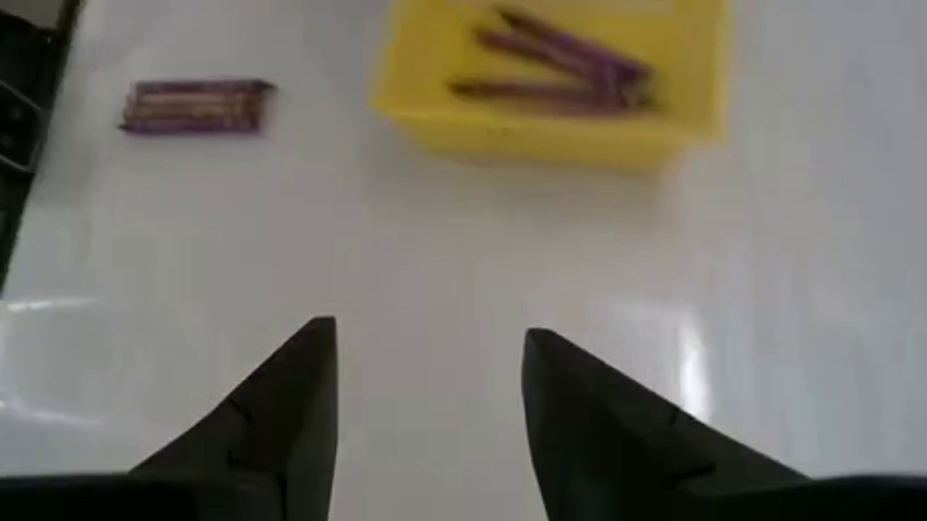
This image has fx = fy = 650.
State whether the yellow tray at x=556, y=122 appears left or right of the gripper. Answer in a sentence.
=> Pretty sure it's right.
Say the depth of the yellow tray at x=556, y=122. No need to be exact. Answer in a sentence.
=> I'd say 28 centimetres.
